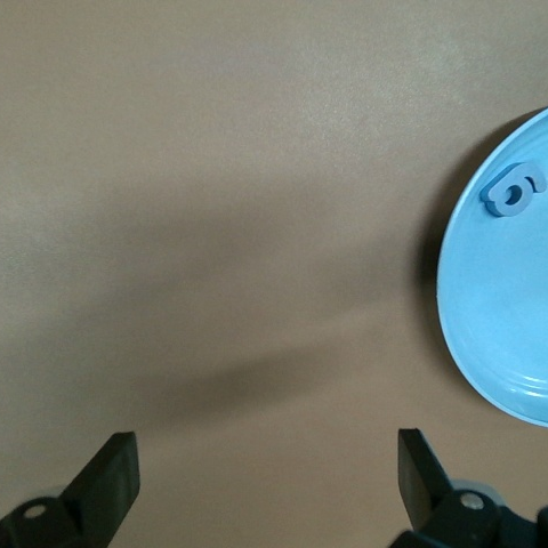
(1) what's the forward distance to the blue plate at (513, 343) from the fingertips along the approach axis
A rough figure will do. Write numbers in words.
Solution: Eleven centimetres
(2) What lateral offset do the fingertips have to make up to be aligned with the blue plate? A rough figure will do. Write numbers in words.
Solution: Right by fourteen centimetres
